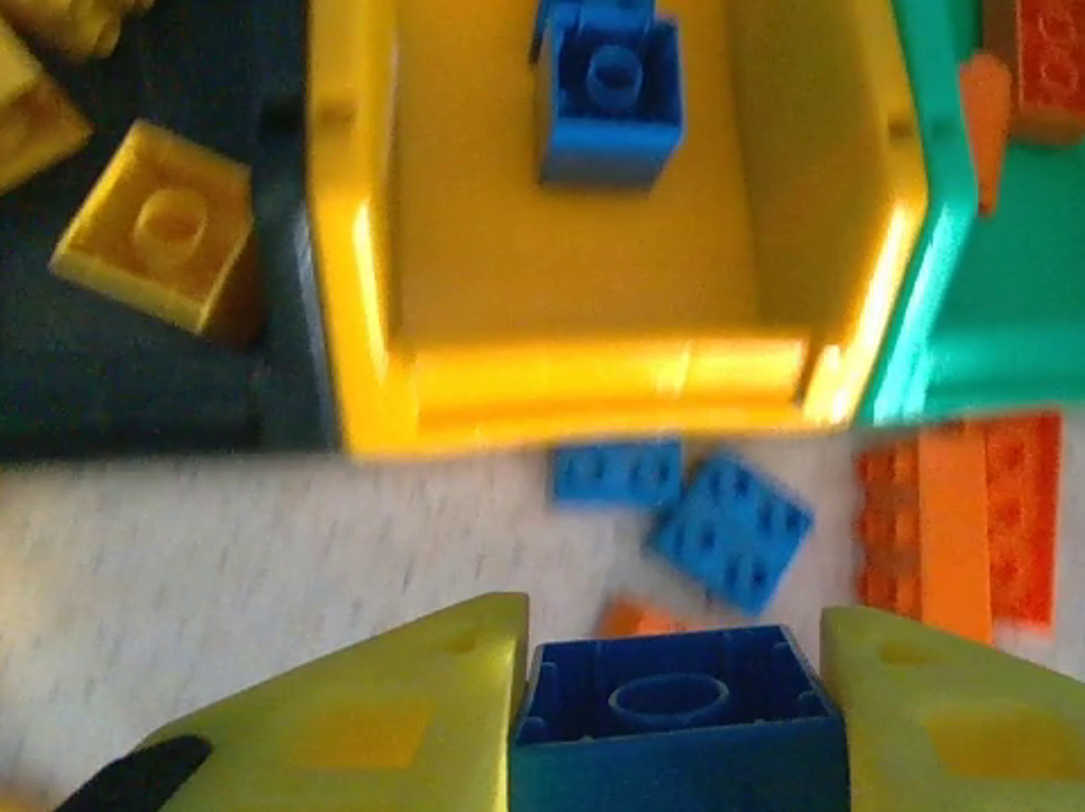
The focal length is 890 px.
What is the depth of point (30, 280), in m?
0.211
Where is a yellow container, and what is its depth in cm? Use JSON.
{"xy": [505, 309], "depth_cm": 23.3}
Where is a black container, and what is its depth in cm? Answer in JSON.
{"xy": [57, 370], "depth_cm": 17.1}
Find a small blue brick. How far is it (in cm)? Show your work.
Location: (636, 472)
Endpoints: (552, 475), (682, 475)
Size in the image = 682 - 552 = 130 px
Actual size ≈ 3.2 cm
Depth = focal length * actual size / size in the image = 890 * 3.2 / 130 = 21.9 cm
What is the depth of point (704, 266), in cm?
24.9
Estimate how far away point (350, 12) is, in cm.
16.3
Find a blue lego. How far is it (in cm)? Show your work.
Location: (732, 531)
Endpoints: (683, 497), (785, 569)
Size in the image = sqrt((785 - 683)^2 + (569 - 497)^2) = 125 px
Actual size ≈ 3.1 cm
Depth = focal length * actual size / size in the image = 890 * 3.1 / 125 = 22.1 cm
